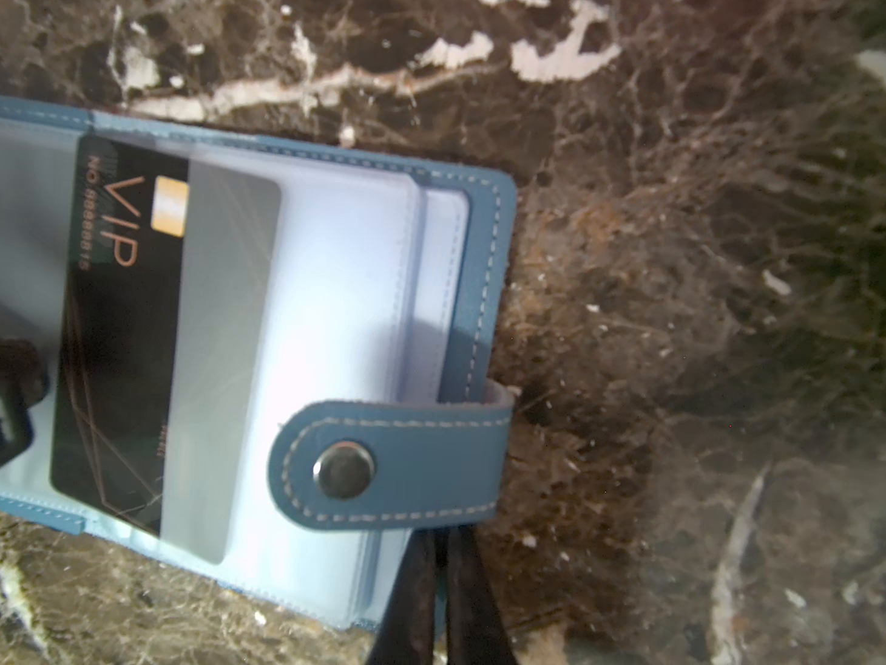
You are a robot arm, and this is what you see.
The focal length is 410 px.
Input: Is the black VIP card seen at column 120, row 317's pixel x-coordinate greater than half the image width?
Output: No
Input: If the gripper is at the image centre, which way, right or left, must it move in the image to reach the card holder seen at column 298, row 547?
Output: Left
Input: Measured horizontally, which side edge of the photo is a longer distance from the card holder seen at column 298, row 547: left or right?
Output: Right
